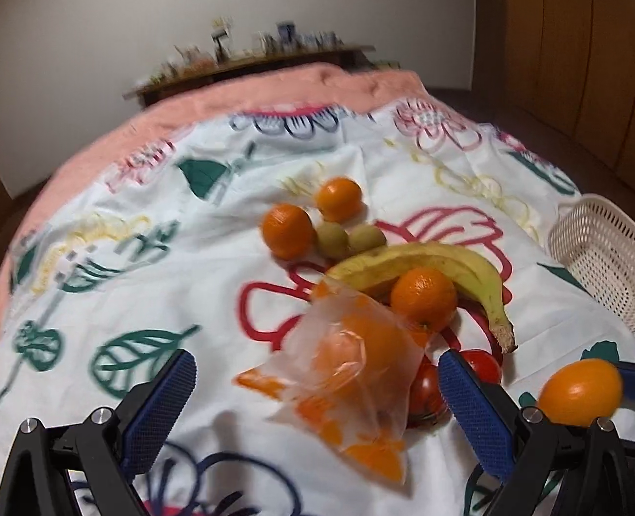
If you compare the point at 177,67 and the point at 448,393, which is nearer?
the point at 448,393

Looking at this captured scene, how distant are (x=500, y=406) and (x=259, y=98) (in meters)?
0.87

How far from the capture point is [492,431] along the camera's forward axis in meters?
0.06

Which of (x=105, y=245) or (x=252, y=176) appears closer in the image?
(x=252, y=176)

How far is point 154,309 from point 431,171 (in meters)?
0.27

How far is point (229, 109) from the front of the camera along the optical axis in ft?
2.60

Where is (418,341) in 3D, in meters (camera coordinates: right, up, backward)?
(0.049, -0.040, -0.137)

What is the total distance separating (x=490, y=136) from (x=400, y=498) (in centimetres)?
57.7

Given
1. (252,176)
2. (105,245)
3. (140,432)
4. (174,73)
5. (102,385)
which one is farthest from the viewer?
(174,73)

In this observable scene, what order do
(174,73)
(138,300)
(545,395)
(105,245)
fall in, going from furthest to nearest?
(174,73), (105,245), (138,300), (545,395)

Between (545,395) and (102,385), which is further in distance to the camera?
(102,385)

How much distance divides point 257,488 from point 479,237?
0.21m

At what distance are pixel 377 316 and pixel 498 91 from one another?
256.6 centimetres

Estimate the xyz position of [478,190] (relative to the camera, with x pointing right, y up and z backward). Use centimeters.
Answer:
(23.6, 10.1, -38.8)

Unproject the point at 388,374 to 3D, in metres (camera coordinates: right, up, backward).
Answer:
(0.030, -0.048, -0.116)

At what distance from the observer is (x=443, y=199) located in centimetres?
24.2

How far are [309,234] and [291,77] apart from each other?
105.6 cm

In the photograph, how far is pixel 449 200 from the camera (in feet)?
0.78

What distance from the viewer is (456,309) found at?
17.3 centimetres

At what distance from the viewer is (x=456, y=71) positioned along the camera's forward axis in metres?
2.63

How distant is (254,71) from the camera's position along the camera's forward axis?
6.580 ft

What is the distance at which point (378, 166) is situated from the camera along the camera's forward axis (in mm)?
293

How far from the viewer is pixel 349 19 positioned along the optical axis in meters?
2.11
